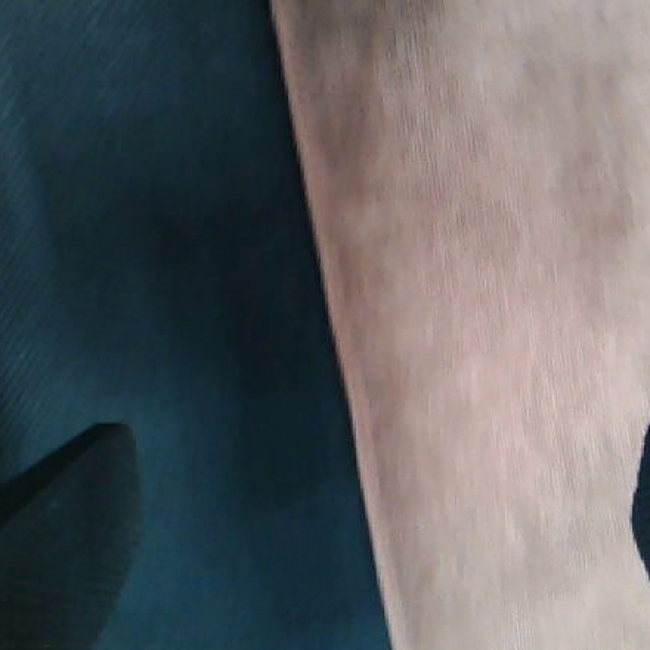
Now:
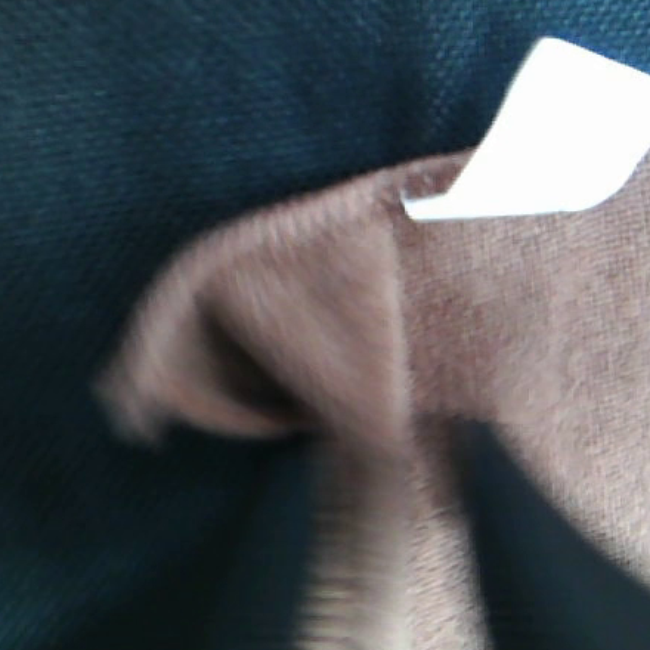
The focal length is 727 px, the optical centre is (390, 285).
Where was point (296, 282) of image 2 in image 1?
out of view
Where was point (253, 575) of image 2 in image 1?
on the gripper
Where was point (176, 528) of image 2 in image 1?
on the gripper
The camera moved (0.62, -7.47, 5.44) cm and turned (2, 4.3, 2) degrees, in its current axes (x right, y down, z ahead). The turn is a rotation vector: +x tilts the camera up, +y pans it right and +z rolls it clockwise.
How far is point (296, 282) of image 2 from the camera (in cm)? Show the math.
Same point in image 1: out of view, so can't triangulate
Depth by eye ≈ 10.2 cm
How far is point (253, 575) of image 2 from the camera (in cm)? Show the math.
Same point in image 1: it moves with the camera, so can't triangulate
Depth by eye ≈ 8.3 cm
